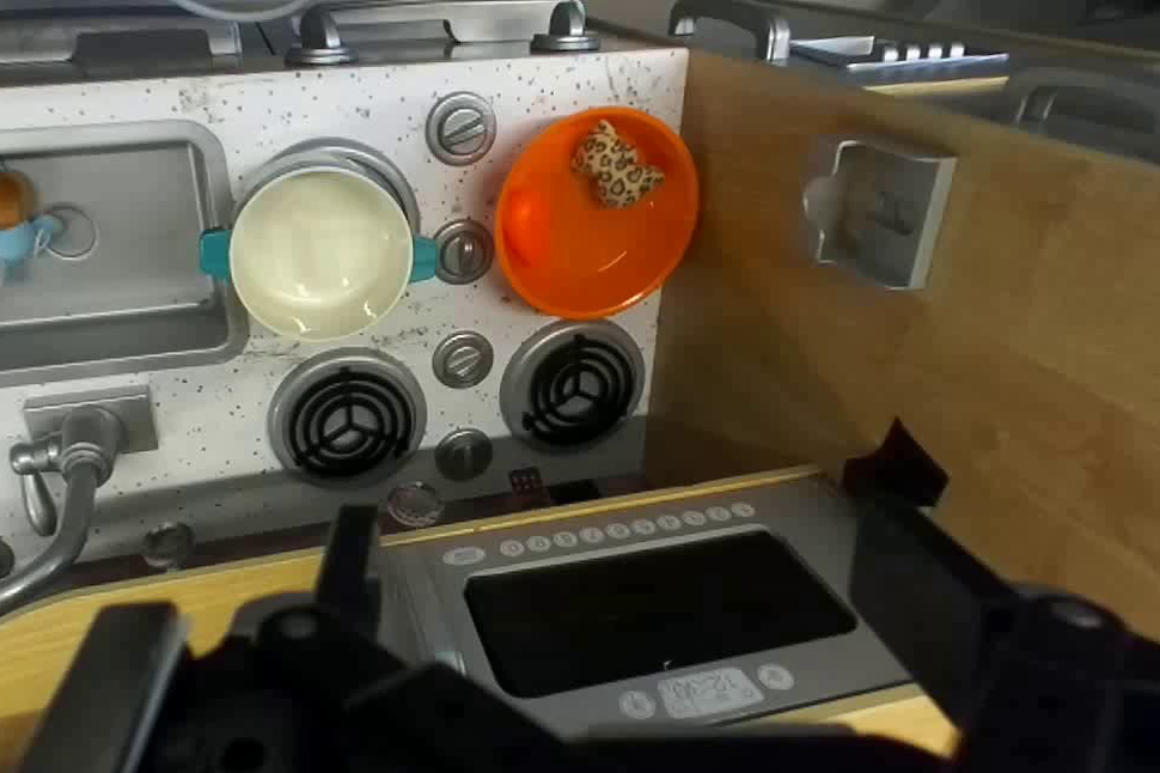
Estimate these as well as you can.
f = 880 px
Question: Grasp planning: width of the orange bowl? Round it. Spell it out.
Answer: sixteen centimetres

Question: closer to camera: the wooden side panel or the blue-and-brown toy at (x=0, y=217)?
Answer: the wooden side panel

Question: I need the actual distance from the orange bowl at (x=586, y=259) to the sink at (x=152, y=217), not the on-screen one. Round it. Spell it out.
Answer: thirty-four centimetres

